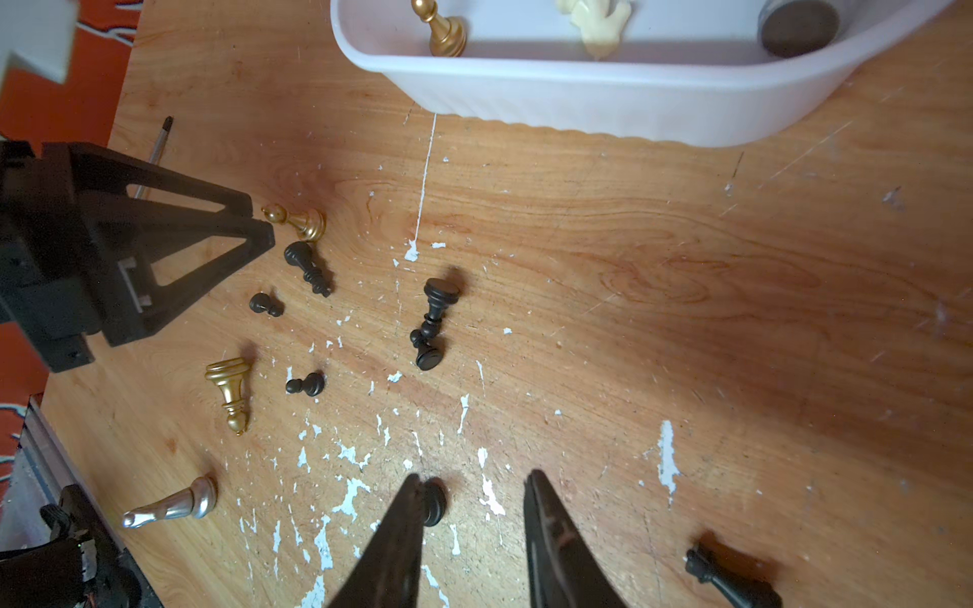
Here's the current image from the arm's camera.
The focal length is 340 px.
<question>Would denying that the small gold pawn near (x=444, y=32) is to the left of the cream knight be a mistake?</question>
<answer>yes</answer>
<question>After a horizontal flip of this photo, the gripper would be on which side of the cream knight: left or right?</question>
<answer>right</answer>
